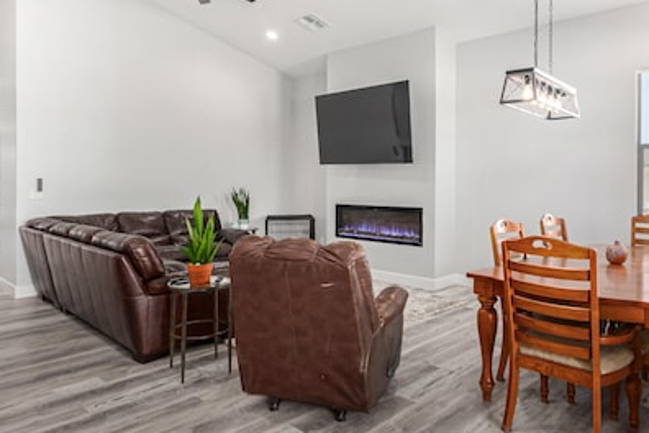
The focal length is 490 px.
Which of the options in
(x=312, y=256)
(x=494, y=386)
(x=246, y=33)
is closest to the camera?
(x=312, y=256)

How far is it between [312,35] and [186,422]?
5139mm

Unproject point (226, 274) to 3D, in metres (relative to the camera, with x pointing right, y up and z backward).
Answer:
(-0.78, -0.46, -4.11)

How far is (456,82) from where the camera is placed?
19.6 feet

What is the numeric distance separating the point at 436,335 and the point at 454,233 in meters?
2.18

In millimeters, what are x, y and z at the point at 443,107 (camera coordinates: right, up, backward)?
(1447, 1323, -5781)

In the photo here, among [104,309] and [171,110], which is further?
[171,110]

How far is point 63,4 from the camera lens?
5851 millimetres

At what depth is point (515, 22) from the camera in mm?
5185

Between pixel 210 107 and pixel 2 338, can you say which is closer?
pixel 2 338

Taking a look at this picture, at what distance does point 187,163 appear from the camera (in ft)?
23.5

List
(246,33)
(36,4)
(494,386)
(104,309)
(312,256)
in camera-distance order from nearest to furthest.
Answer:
(312,256) < (494,386) < (104,309) < (36,4) < (246,33)

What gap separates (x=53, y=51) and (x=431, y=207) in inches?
188

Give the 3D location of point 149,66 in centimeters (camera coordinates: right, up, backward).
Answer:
(-231, 202, -665)

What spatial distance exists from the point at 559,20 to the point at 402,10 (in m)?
1.70

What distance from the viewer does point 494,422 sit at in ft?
8.71

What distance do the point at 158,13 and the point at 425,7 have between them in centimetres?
367

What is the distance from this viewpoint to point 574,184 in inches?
196

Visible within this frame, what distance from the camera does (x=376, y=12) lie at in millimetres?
5529

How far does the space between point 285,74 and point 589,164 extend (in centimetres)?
507

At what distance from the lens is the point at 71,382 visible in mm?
3350

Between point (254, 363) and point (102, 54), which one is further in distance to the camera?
point (102, 54)

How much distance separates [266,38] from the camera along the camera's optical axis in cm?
690
